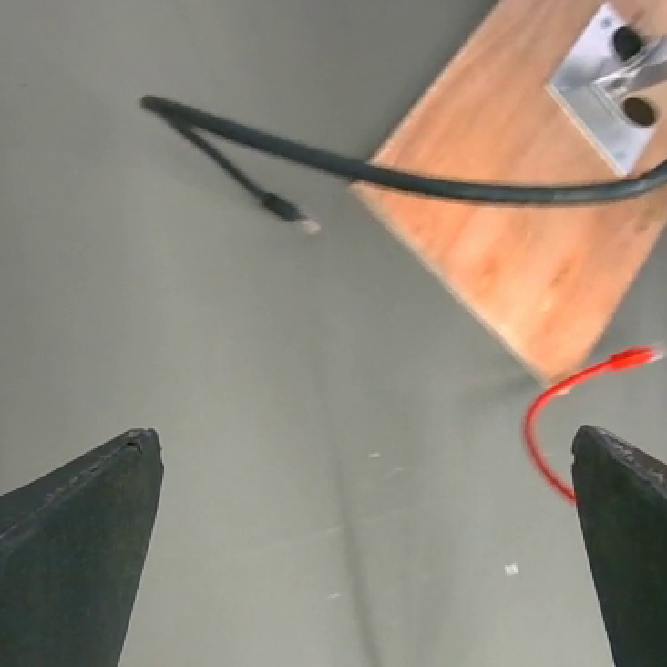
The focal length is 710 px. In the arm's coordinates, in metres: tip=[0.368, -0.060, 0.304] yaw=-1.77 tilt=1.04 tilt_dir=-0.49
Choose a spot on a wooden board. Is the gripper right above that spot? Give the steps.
Wooden board: pixel (545, 276)
Going straight down, the gripper lands at: (149, 435)
Error right in the image ≈ 0.280 m
Error up in the image ≈ 0.115 m
Image right, in the arm's axes = (cos(yaw), sin(yaw)) = (cos(-1.77), sin(-1.77)) = (-0.198, -0.980)
Image up, in the arm's axes = (-sin(yaw), cos(yaw)) = (0.980, -0.198)
Move = error right × image right + error up × image up = 0.280 × (-0.198, -0.980) + 0.115 × (0.980, -0.198) = (0.057, -0.297) m
Target = tip + move = (0.368, -0.060) + (0.057, -0.297) = (0.425, -0.357) m
Distance to move = √(0.057² + (-0.297)²) = 0.302 m
Lined up (within 0.02 m)? 0.302 ≥ 0.02, so no
